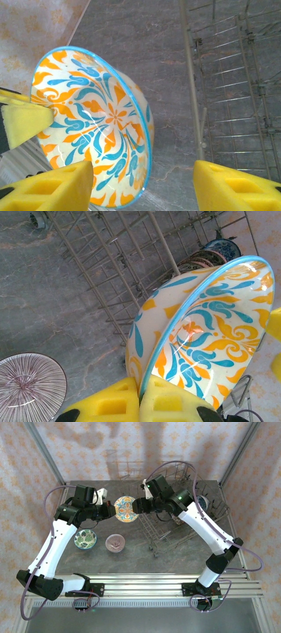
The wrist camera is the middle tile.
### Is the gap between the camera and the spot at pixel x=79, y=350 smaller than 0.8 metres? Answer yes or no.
yes

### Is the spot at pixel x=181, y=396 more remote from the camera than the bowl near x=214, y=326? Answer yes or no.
no

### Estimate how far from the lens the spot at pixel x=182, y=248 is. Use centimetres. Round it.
~59 centimetres

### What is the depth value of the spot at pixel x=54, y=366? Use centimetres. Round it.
~29 centimetres

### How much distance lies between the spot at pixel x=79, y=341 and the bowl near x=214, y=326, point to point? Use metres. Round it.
~0.28 metres

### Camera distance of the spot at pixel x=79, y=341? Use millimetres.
~365 millimetres

